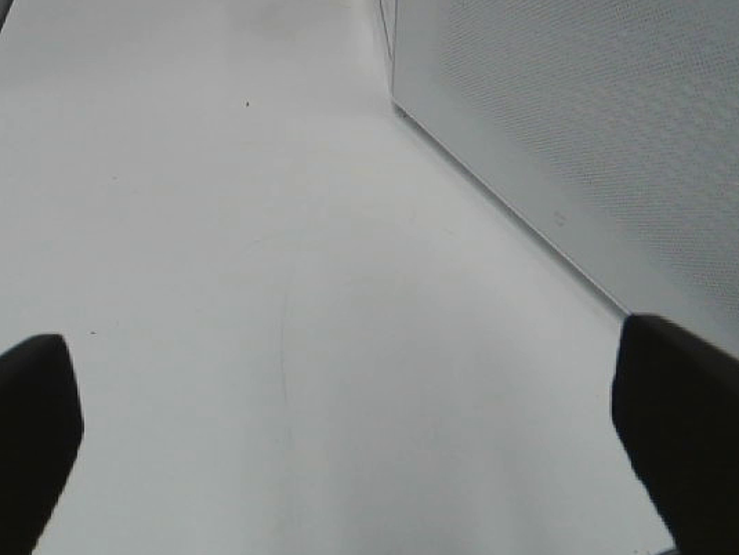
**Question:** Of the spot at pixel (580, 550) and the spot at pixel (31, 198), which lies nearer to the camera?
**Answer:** the spot at pixel (580, 550)

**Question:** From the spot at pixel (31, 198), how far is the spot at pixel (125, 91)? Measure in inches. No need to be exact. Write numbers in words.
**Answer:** five inches

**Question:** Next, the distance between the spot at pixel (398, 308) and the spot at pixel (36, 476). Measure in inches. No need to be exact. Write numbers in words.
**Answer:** thirteen inches

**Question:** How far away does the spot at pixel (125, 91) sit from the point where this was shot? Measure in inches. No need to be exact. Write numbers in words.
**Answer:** twenty-two inches

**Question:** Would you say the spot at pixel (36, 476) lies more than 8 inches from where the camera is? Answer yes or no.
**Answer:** no

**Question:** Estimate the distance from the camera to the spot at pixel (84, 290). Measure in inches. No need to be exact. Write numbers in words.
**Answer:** seventeen inches

